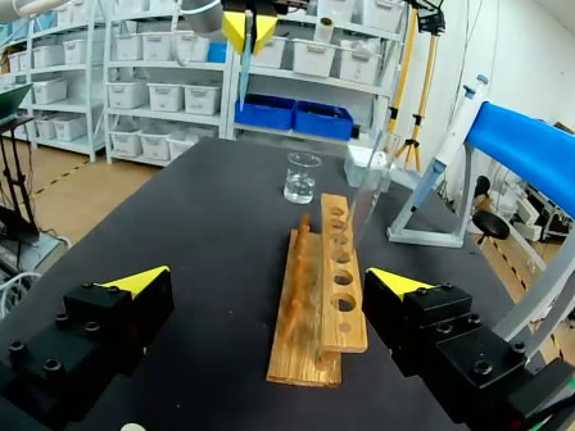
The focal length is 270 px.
> Depth-wise, how much farther is the spot at pixel (349,46) than the spot at pixel (225,338)?
126.3 centimetres.
> How far back from the lens is the spot at pixel (475,128)?
30.3 centimetres.
> What's the range from the camera to the spot at pixel (145,205)?
43.2 centimetres.
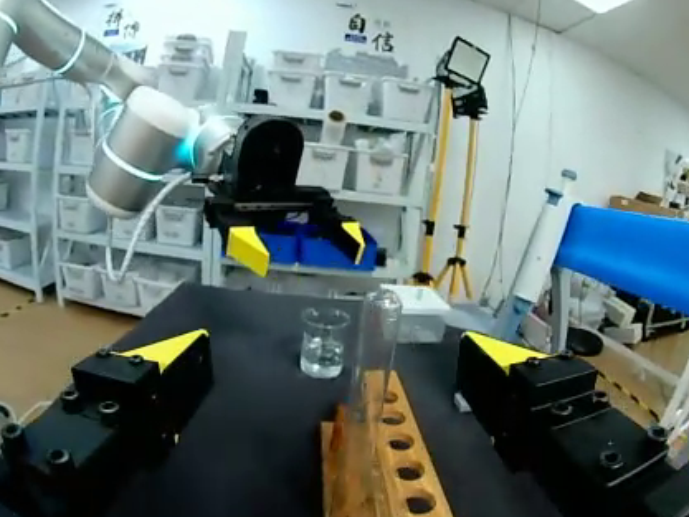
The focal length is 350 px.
> Depth-wise, how much farther is the spot at pixel (351,159) than the spot at pixel (453,53)?
37.3 centimetres.
> How far back from the lens is the spot at pixel (319,484)?
26.8 centimetres.
> What's the range from the camera to the spot at pixel (187,10)?
194.5 centimetres.
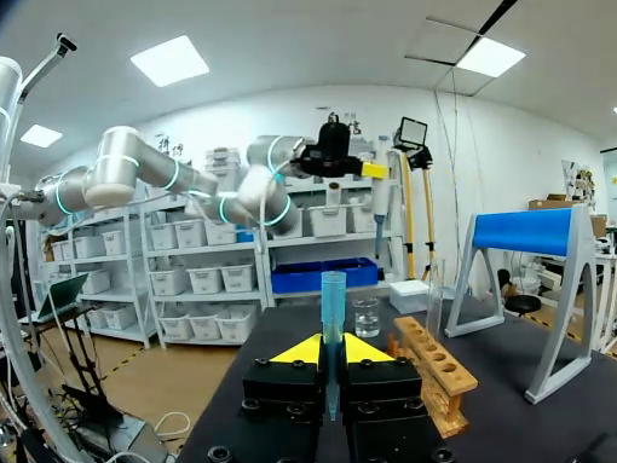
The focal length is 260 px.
> How far back from the lens is the spot at pixel (365,103)?
253.0 centimetres.
> What's the range from the camera to the spot at pixel (480,254)?
244.2 centimetres.
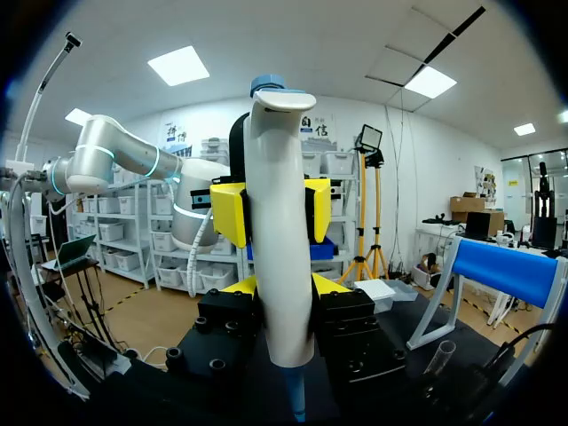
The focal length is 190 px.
> How far back from the lens is the spot at pixel (144,190)?
212.8 centimetres.
> What's the range from the camera to the spot at pixel (177,291)?
188.7 centimetres.
